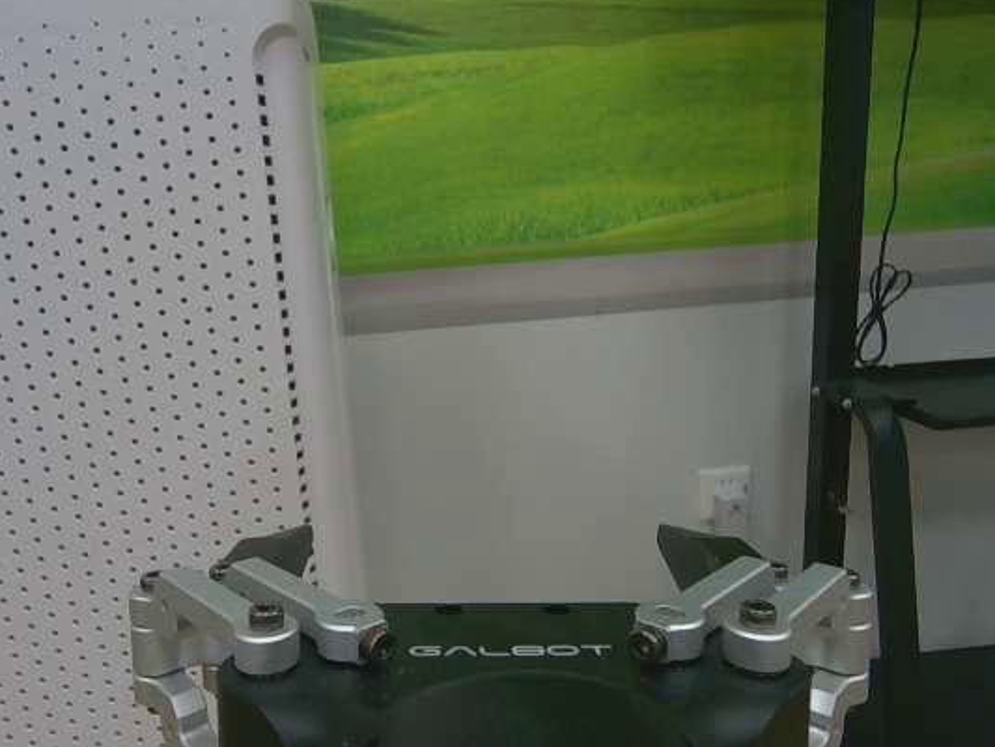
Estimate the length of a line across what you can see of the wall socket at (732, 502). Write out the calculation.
Physical size ≈ 7.6 cm
Edge pixels: (699, 502), (751, 502)
Apparent size = 751 − 699 = 52 px
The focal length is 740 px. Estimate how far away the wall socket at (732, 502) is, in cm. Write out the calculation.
Depth = focal length × physical size ÷ apparent size = 740 × 7.6 ÷ 52 = 108.2 cm
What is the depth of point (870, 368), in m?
1.08
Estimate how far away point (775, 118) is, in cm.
103.9
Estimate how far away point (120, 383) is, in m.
0.55
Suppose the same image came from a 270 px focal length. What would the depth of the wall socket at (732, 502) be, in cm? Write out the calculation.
Depth = focal length × physical size ÷ apparent size = 270 × 7.6 ÷ 52 = 39.5 cm
